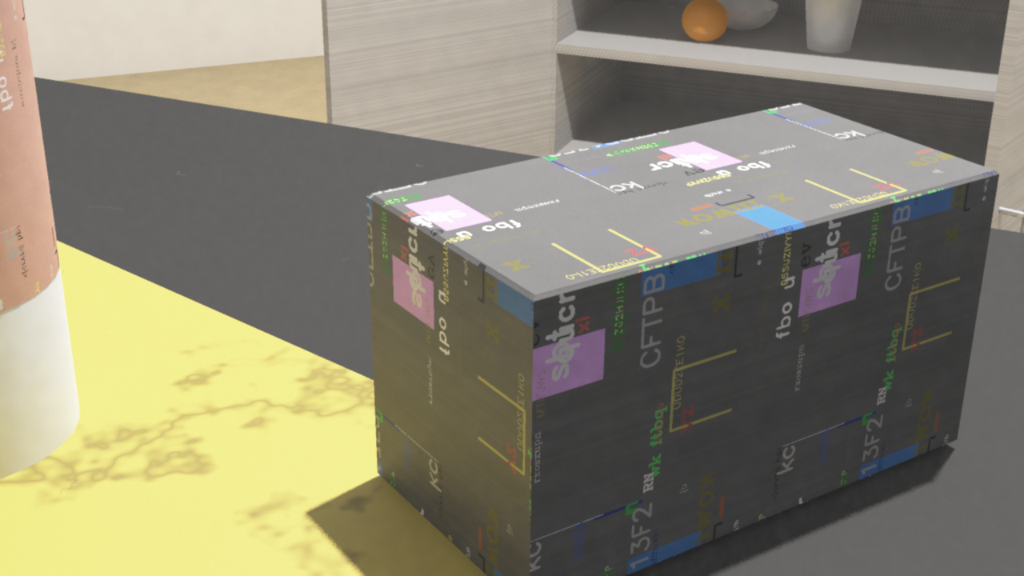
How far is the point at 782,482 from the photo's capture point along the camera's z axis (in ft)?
0.994

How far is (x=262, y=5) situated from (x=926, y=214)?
11.588ft

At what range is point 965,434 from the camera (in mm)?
342

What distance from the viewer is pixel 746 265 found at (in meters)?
0.272

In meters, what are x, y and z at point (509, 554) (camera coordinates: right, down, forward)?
(-0.001, 0.053, 0.274)

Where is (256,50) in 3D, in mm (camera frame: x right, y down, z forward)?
(-682, -633, 3713)

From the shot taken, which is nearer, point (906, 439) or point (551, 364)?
point (551, 364)

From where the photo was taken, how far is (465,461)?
0.281m

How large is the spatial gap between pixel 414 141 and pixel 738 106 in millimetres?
1686

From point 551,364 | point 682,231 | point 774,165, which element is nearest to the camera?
point 551,364

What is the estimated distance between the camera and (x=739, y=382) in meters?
0.283

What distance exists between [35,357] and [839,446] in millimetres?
183

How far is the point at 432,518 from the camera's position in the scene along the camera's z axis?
0.985ft

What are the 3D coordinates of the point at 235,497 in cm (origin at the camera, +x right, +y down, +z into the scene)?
(-6.2, 4.7, 31.2)

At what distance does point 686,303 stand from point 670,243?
0.039 feet

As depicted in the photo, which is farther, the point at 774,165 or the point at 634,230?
the point at 774,165

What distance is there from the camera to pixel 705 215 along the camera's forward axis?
0.922ft

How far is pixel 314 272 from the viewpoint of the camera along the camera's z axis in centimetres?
43.0

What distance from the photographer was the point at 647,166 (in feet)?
1.012

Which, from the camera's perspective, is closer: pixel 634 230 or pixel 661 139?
pixel 634 230

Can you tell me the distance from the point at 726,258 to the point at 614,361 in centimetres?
3.0

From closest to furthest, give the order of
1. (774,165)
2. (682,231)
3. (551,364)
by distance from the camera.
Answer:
(551,364) < (682,231) < (774,165)

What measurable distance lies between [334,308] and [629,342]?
163 mm
